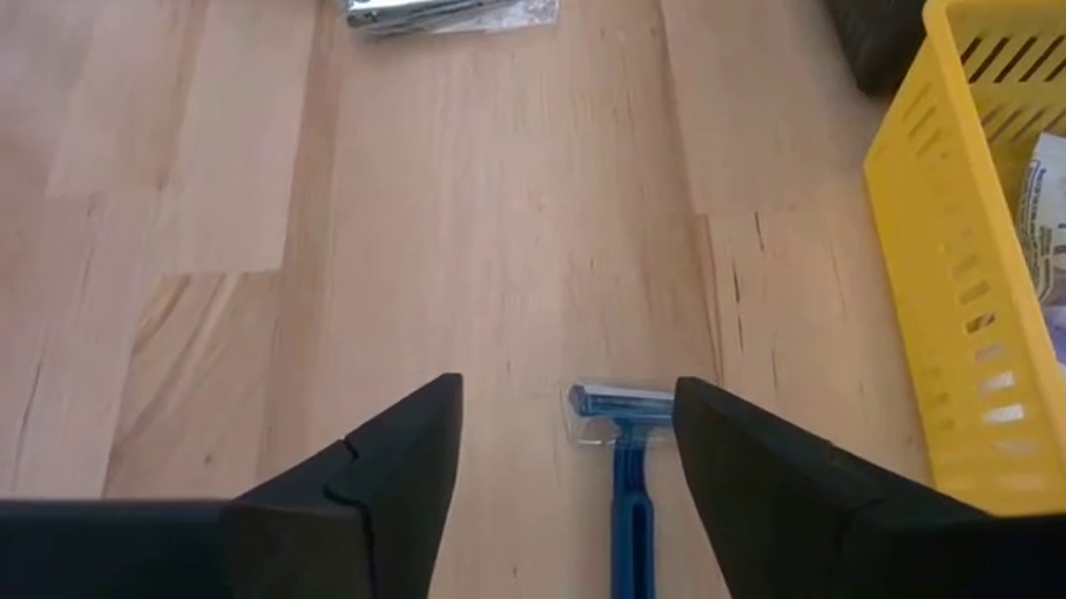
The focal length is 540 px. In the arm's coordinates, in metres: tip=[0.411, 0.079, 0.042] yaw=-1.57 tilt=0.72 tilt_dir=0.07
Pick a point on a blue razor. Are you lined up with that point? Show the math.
Blue razor: at (625, 458)
Going straight down, the gripper lands at: (575, 429)
Error right in the picture ≈ 0.013 m
Error up in the picture ≈ -0.008 m
Picture right, in the arm's axes = (cos(yaw), sin(yaw)) = (cos(-1.57), sin(-1.57)) = (0.001, -1.000)
Picture up, in the arm's axes = (-sin(yaw), cos(yaw)) = (1.000, 0.001)
Move = error right × picture right + error up × picture up = 0.013 × (0.001, -1.000) + (-0.008) × (1.000, 0.001) = (-0.008, -0.013) m
New position = tip + move = (0.411, 0.079) + (-0.008, -0.013) = (0.403, 0.066) m
Distance to move = √((-0.008)² + (-0.013)²) = 0.015 m
Lined up (within 0.02 m)? 0.015 < 0.02, so yes
